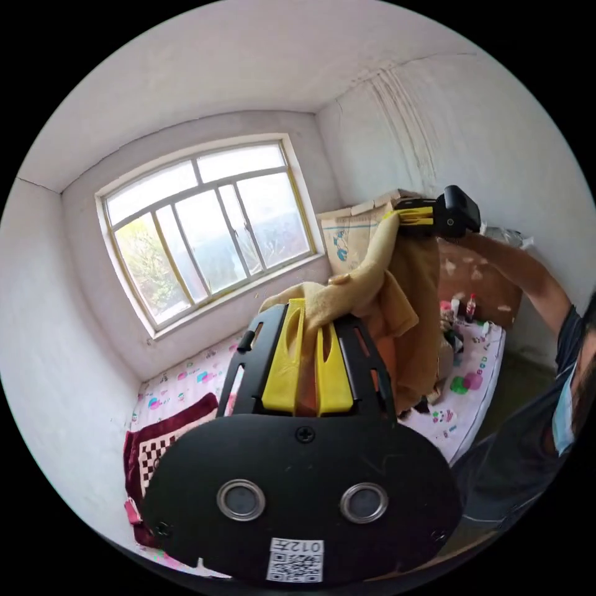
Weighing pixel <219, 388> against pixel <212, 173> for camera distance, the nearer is pixel <219, 388>.
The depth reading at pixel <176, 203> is 1.41 metres.
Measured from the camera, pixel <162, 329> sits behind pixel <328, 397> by 1.50 metres.
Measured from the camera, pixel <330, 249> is 2.06 metres away.
